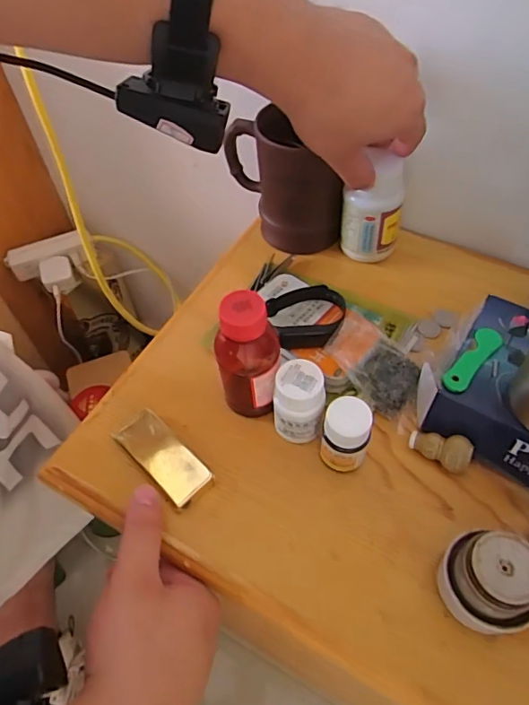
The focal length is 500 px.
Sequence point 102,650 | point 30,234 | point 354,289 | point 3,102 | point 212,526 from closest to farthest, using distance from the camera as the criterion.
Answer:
point 102,650
point 212,526
point 354,289
point 3,102
point 30,234

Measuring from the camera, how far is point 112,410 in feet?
1.272

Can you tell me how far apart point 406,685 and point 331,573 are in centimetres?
6.9

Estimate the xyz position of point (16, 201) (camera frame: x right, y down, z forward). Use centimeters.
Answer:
(-35.1, -21.4, 71.3)

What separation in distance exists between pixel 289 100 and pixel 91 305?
0.724 metres

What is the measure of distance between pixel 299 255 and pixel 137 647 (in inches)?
13.44

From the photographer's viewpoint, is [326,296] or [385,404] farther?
[326,296]

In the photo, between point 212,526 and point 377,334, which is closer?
point 212,526

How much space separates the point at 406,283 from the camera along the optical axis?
1.496 feet

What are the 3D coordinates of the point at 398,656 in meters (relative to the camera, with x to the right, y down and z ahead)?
(0.076, 0.172, 0.285)

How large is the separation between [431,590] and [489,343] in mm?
168

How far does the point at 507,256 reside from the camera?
47.1 cm

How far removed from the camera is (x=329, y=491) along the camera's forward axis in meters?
0.342

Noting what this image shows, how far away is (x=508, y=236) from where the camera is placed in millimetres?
465

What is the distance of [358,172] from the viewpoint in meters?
0.365

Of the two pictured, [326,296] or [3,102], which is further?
[3,102]

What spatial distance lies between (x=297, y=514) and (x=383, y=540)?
57 mm

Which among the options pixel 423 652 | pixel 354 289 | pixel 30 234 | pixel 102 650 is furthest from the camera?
pixel 30 234

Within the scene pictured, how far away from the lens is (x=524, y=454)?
0.327 meters

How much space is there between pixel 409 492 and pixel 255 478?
10.5 cm

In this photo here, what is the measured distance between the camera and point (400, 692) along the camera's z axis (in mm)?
278

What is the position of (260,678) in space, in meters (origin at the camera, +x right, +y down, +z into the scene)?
(-0.008, 0.683, 1.056)

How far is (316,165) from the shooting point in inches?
15.42
